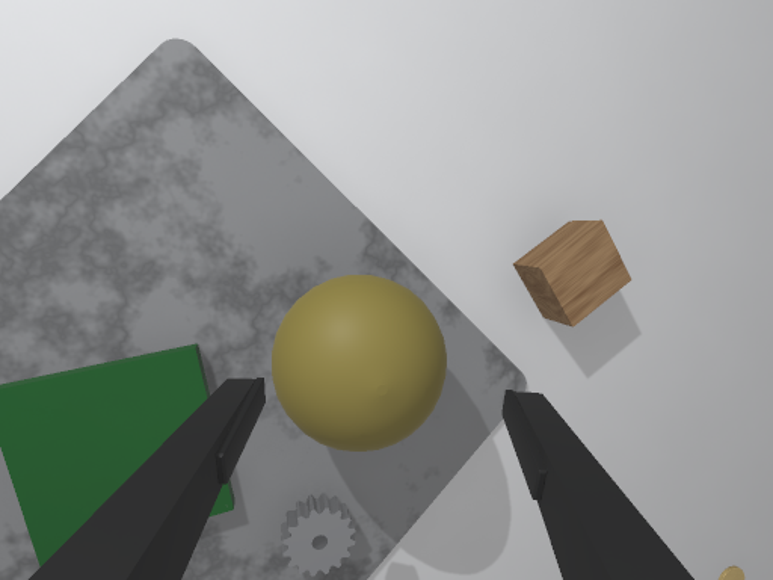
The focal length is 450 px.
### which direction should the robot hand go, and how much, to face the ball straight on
Along its own axes, the gripper should go toward the ball by 0.8 cm left and 0.2 cm up.

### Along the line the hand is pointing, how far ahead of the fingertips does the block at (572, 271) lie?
The forward distance from the fingertips along the gripper's axis to the block at (572, 271) is 8.4 cm.

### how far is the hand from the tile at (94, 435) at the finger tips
From the end effector fingertips to the tile at (94, 435) it is 11.8 cm.

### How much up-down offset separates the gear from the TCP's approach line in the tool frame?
On the wrist cam picture, the gear is away from where the fingers aim, vertically, by 8.9 cm down.

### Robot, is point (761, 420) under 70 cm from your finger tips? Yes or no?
Yes

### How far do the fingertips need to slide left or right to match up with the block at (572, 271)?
With respect to the gripper tips, the lateral displacement of the block at (572, 271) is 8.0 cm right.

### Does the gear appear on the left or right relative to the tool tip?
The lateral correction needed for the gear is to the left.

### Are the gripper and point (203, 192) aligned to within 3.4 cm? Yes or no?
No

